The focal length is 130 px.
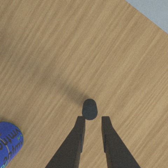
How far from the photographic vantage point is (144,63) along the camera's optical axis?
6.83 inches

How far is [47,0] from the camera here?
0.169 meters

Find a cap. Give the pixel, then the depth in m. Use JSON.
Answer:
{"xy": [89, 109], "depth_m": 0.153}

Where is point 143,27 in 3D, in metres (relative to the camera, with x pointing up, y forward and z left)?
(0.077, 0.167, -0.081)

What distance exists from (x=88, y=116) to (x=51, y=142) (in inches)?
3.25

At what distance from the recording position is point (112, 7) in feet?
0.545

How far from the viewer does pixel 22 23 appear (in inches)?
6.87

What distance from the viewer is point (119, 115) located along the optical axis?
18.5 cm

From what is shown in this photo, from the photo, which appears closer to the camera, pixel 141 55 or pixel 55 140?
pixel 141 55

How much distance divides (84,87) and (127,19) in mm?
109

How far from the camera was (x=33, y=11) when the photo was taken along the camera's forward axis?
0.172 m

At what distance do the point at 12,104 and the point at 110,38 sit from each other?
16.4 centimetres

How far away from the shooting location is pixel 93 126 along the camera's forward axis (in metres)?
0.189

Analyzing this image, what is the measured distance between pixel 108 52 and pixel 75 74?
0.181 feet

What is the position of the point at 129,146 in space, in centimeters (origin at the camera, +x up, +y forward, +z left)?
(-9.6, 19.1, -6.9)

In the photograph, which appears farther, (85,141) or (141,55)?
(85,141)

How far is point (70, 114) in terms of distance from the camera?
0.617 feet
